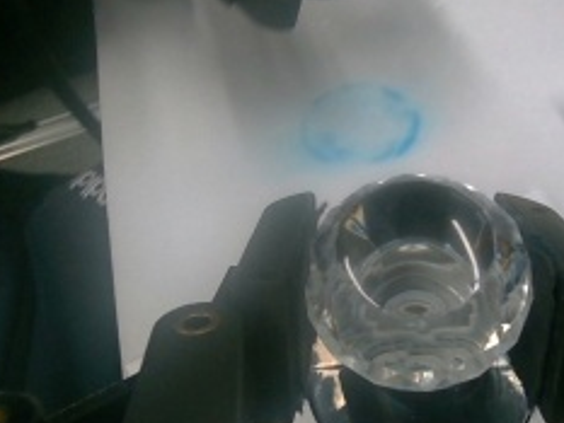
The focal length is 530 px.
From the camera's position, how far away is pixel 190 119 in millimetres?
239

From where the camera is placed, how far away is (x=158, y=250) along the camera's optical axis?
203 mm

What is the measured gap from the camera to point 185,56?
0.266 meters

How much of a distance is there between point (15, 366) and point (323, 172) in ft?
0.522

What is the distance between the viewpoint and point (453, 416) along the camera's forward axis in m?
0.083

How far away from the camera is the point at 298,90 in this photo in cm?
23.4

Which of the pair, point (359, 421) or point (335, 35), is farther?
point (335, 35)

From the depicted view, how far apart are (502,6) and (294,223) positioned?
0.205 meters

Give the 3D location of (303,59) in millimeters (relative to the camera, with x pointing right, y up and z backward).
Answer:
(11, 70, -245)

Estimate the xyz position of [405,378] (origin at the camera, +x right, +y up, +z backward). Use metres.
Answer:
(0.017, -0.023, -0.070)

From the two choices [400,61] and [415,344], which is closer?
[415,344]

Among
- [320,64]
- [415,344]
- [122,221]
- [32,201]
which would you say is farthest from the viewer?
[32,201]

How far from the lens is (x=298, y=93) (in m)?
0.233

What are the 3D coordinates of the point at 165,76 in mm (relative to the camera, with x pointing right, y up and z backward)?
(-53, 64, -261)

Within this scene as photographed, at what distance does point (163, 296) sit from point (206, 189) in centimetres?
4.6

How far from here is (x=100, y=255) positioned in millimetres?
267

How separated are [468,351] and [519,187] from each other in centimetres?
12.7

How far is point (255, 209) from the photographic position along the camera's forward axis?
0.202 meters

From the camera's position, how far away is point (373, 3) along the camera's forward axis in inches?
10.11

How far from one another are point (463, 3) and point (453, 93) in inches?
2.38

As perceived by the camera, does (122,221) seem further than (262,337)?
Yes

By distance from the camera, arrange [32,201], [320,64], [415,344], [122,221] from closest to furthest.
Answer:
[415,344] → [122,221] → [320,64] → [32,201]

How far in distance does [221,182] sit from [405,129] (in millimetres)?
76
